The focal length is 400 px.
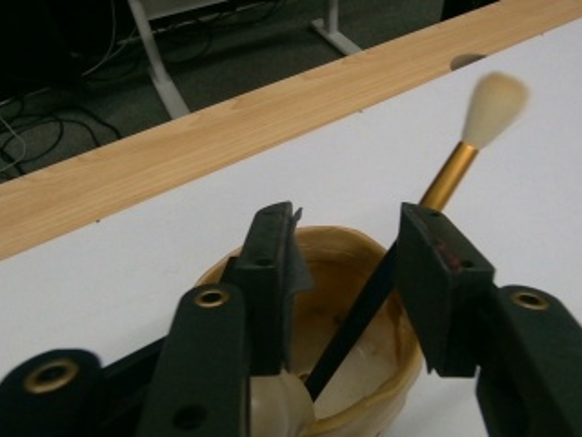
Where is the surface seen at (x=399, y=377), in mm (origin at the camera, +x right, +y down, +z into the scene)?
(30, 45, 109)

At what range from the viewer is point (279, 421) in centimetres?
7.6

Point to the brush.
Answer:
(373, 294)

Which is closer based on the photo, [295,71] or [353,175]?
[353,175]

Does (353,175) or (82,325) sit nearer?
(82,325)

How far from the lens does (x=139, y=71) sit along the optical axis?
169.2 cm

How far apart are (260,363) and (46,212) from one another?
27.3 centimetres

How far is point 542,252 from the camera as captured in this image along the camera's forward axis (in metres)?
0.216

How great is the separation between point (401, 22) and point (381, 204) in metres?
1.832

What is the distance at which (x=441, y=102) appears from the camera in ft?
0.997

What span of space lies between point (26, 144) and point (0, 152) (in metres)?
0.081

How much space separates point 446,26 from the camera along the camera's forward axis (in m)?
0.411

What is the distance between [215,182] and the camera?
0.881 feet

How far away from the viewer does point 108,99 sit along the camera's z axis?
62.35 inches

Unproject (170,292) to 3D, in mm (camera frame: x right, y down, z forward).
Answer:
(-66, 41, 219)

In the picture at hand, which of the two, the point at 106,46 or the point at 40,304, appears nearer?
the point at 40,304

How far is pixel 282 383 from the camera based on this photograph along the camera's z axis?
0.265 ft

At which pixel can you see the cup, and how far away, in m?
(326, 284), 0.163 m

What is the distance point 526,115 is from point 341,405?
25.1 centimetres
